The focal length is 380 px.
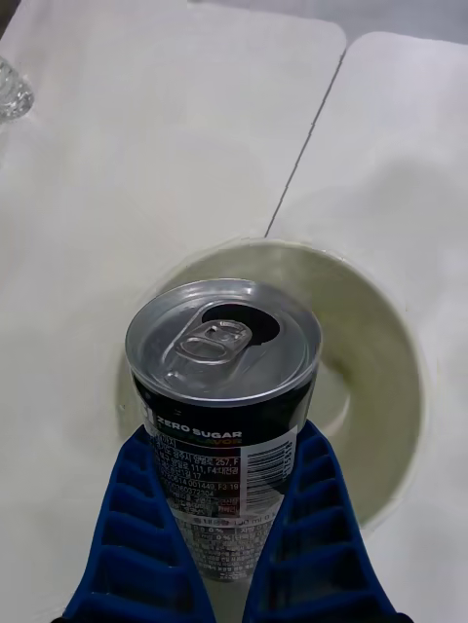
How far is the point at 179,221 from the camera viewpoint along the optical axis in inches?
21.28

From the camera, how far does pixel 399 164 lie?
19.50 inches

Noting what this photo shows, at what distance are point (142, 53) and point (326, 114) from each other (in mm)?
329

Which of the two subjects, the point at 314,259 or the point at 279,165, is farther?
the point at 279,165

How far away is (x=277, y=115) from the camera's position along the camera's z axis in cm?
54.6

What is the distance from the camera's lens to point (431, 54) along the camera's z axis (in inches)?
20.47

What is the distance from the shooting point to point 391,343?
0.261 m

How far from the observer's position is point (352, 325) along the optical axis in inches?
12.06

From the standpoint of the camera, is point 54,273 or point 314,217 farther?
point 54,273

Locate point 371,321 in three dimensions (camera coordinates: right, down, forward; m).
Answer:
(0.099, 0.006, 0.272)

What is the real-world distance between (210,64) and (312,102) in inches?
7.07

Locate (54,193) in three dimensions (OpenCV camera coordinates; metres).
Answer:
(-0.279, -0.188, 0.595)

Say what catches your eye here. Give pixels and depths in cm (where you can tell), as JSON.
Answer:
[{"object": "green bin", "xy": [396, 380], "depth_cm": 26.8}, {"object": "can", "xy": [224, 390]}]

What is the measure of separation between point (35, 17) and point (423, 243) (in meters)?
0.782

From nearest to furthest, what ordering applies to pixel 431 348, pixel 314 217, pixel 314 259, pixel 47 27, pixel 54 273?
1. pixel 314 259
2. pixel 431 348
3. pixel 314 217
4. pixel 54 273
5. pixel 47 27

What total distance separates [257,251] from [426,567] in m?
0.385

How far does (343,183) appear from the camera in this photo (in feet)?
1.657

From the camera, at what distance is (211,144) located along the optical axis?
1.831 feet
